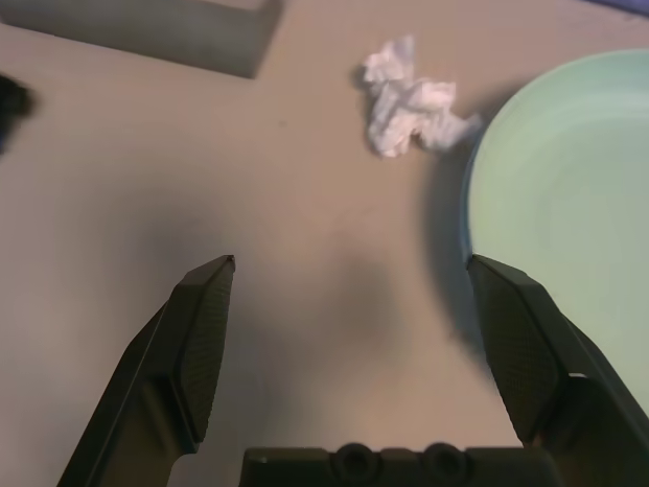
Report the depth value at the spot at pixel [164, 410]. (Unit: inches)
3.2
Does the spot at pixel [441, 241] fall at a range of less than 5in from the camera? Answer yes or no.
No.
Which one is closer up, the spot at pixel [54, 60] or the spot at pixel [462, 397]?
spot at pixel [462, 397]
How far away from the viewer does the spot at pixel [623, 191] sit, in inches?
8.3
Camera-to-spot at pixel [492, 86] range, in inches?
9.6
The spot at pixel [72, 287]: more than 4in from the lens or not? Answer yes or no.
Yes.
